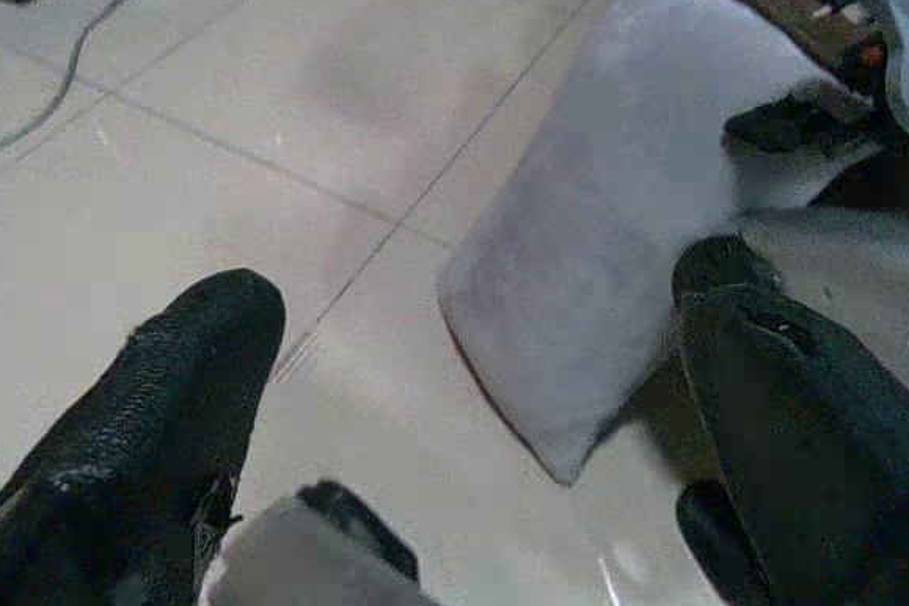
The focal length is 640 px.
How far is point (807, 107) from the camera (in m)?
0.379
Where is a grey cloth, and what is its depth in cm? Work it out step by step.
Location: (554, 295)
Endpoints: (471, 362), (772, 27)
Span in the image = √((772 - 471)² + (362 - 27)²) = 450 px
Physical span ≈ 39.2 cm
Depth = focal length · physical span / span in the image = 640 · 39.2 / 450 = 55.8 cm
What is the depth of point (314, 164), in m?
0.902
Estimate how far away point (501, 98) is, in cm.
96.7
